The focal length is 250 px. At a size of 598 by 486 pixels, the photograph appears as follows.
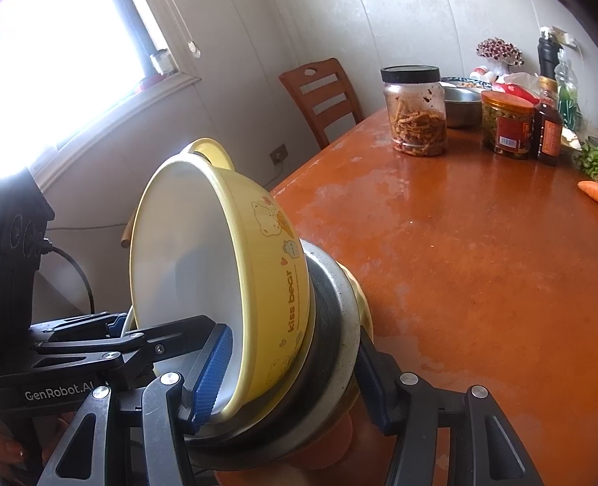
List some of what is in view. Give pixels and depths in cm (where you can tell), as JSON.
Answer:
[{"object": "metal bowl", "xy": [460, 104], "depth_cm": 34.3}, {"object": "yellow bowl", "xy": [272, 287], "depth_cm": 7.1}, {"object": "sauce bottle", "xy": [547, 128]}, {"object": "grey metal plate", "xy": [343, 311], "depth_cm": 10.8}, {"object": "black-lidded jar", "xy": [418, 112], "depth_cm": 29.8}, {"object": "red-lidded jar", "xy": [507, 124]}]

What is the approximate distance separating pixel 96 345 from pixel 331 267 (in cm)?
12.3

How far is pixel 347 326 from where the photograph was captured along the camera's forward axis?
4.00 inches

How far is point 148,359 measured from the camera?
0.094 metres

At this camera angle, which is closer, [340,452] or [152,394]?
[152,394]

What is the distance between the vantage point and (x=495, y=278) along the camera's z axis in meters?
0.170

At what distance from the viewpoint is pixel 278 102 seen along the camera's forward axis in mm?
1156

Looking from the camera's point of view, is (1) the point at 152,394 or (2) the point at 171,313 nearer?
(1) the point at 152,394

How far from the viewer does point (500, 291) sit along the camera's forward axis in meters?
0.160

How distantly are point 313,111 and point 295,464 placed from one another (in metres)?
1.125

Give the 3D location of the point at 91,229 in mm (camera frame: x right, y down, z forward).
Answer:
(-717, -66, 651)

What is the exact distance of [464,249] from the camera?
0.204 m

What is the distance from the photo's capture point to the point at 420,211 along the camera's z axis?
0.258 metres

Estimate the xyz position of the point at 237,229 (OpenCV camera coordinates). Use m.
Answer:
(-0.017, -0.004, 0.067)

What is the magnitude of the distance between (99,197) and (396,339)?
0.934 m

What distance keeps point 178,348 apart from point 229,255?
5.7cm

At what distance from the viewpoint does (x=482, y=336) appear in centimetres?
14.2

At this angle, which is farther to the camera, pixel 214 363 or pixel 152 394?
pixel 214 363
